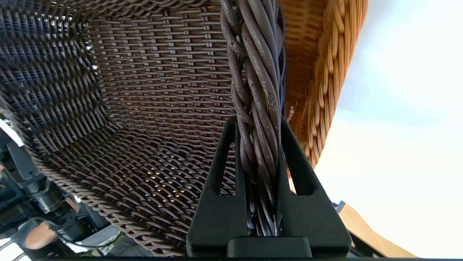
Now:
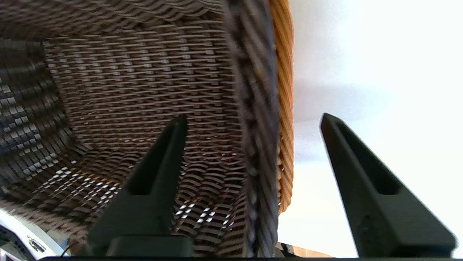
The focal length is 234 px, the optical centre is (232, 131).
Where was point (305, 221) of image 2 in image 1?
[331, 163]
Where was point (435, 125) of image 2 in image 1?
out of view
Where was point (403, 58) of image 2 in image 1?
out of view
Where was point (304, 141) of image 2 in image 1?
[377, 76]
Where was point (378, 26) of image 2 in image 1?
out of view
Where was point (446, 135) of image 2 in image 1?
out of view
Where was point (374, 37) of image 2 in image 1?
out of view
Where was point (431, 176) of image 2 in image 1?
out of view
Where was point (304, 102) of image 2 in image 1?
[404, 26]
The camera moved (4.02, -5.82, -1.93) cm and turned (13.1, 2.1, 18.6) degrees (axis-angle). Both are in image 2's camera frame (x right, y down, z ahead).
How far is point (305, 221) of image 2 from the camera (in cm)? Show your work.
Match in image 1: (331, 163)
Lens distortion: small
Without the rotation = (331, 163) rotated by (-13.1, -2.1, -18.6) degrees = (339, 184)
Shift in y = 184 - 221 = -37 px
Pixels from centre = 184 - 131 = 53 px
Depth = (focal length * move down - pixels from centre * move ahead) / shift = (234 * (-5.82) - 53 * (-1.93)) / (-37) = (-1361.88 - (-102.29)) / (-37) = -1259.59 / (-37) = 34.0 cm
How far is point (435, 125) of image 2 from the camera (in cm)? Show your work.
Match in image 1: out of view, so can't triangulate
Depth ≈ 22.5 cm
